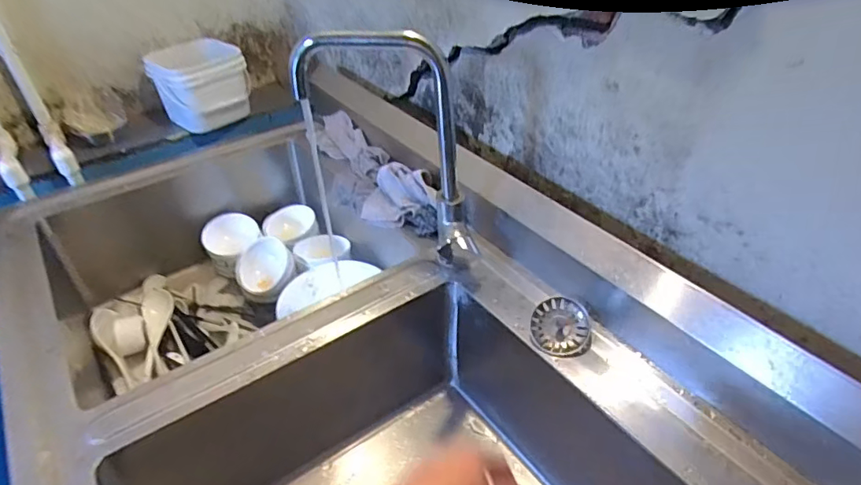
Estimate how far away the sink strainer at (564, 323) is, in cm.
70.9
